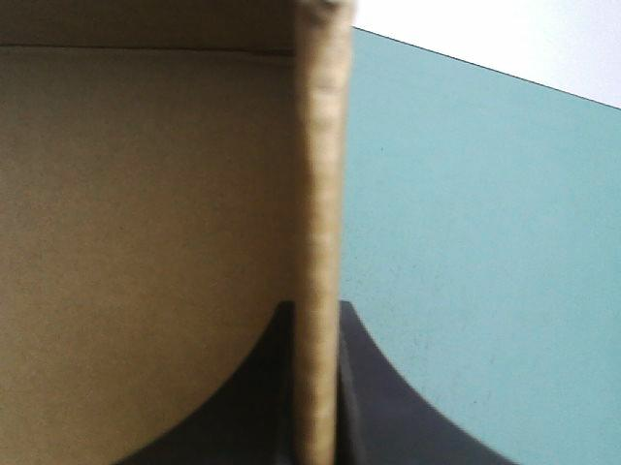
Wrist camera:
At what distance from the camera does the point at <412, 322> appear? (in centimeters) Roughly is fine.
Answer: roughly 43 centimeters
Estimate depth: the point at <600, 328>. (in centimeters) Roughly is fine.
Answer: roughly 45 centimeters
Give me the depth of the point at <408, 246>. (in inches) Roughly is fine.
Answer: roughly 18 inches
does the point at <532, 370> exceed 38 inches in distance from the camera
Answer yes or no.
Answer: no
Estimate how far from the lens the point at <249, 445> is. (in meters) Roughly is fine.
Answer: roughly 0.06 meters
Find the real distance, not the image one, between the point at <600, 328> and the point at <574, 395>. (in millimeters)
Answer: roughly 69 millimeters
